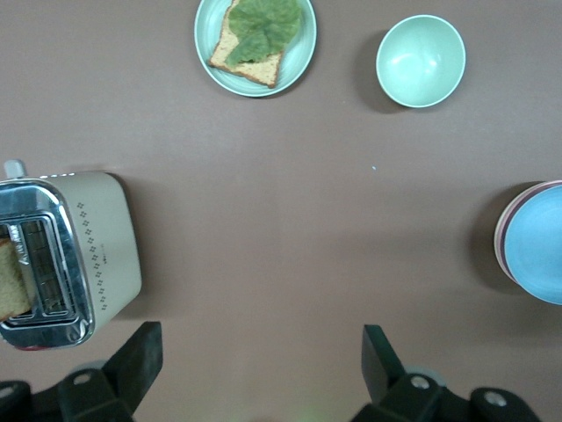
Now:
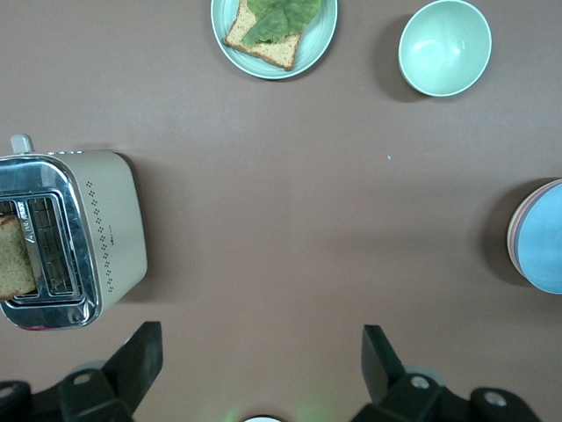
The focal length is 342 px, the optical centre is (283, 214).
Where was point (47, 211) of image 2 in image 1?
[40, 233]
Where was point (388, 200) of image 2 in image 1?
[375, 209]
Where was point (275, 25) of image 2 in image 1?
[256, 45]
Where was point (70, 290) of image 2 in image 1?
[64, 309]
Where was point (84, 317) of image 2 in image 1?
[80, 336]
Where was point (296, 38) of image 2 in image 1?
[277, 56]
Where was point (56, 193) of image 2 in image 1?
[48, 216]
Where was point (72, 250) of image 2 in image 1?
[65, 270]
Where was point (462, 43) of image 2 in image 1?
[438, 55]
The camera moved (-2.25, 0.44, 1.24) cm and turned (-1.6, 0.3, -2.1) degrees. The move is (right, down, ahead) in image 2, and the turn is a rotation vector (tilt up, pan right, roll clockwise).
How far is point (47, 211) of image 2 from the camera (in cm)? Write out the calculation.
In image 1: (40, 233)
Lens distortion: small
With the camera's turn undone = (40, 233) rotated by (1.6, -0.3, 2.1) degrees = (37, 215)
Shift in x = 37 − 47 = -10 px
Pixels from centre = 37 − 283 = -246 px
Depth = (focal length × move right − pixels from centre × move ahead) ÷ shift = (342 × (-2.25) − (-246) × 1.24) ÷ (-10) = (-769.5 − (-305.04)) ÷ (-10) = -464.46 ÷ (-10) = 46.4 cm
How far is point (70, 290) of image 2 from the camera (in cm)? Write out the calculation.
In image 1: (64, 309)
Lens distortion: small
With the camera's turn undone = (64, 309) rotated by (1.6, -0.3, 2.1) degrees = (60, 291)
Shift in x = 60 − 70 = -10 px
Pixels from centre = 60 − 283 = -223 px
Depth = (focal length × move right − pixels from centre × move ahead) ÷ shift = (342 × (-2.25) − (-223) × 1.24) ÷ (-10) = (-769.5 − (-276.52)) ÷ (-10) = -492.98 ÷ (-10) = 49.3 cm
